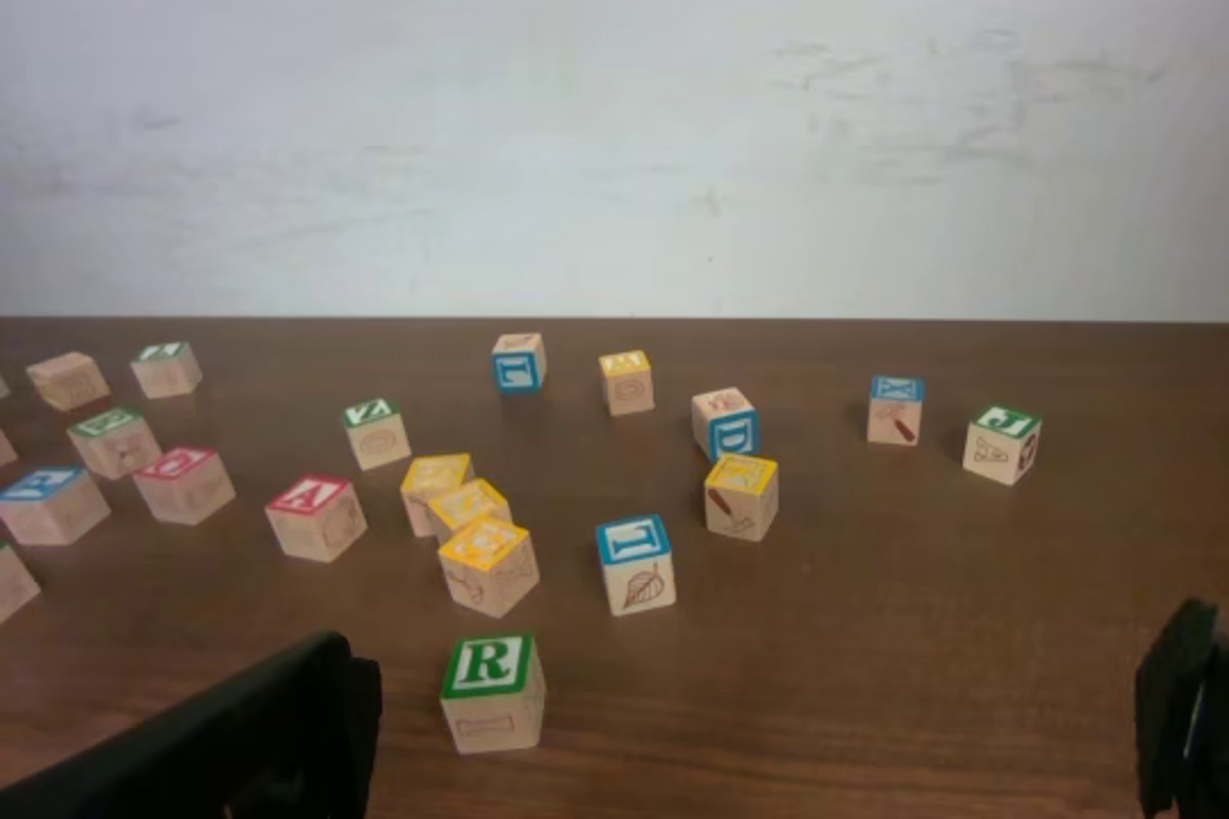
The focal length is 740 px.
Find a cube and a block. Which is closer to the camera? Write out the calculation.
Cube: at (631, 538), depth ≈ 33.8 cm
Block: at (495, 690), depth ≈ 26.8 cm
Comparison: 26.8 < 33.8
Answer: block
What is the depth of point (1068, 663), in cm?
30.5
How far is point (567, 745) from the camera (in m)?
0.28
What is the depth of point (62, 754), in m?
0.28
